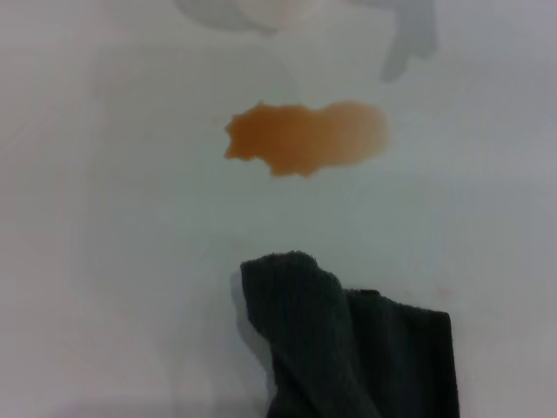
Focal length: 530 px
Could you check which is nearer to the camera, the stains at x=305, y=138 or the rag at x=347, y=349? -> Should be the rag.
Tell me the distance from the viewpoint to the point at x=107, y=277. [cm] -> Maybe 23.0cm.
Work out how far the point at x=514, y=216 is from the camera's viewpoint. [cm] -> It's about 25.1cm away.
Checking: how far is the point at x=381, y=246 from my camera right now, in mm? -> Maybe 241mm.
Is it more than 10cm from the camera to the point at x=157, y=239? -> yes
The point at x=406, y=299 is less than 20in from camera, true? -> yes
